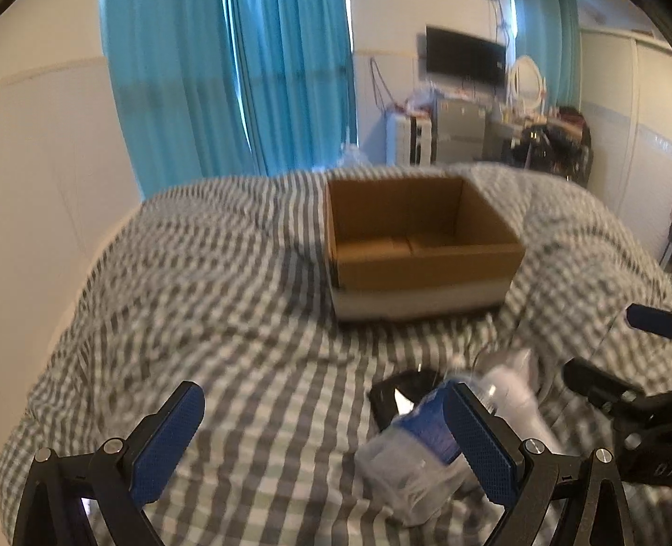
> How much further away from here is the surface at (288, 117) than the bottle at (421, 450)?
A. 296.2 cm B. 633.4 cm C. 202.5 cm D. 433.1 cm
C.
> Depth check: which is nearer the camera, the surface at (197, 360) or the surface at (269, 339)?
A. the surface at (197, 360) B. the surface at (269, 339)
A.
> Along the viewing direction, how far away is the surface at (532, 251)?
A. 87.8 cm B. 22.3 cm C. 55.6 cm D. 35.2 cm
D.
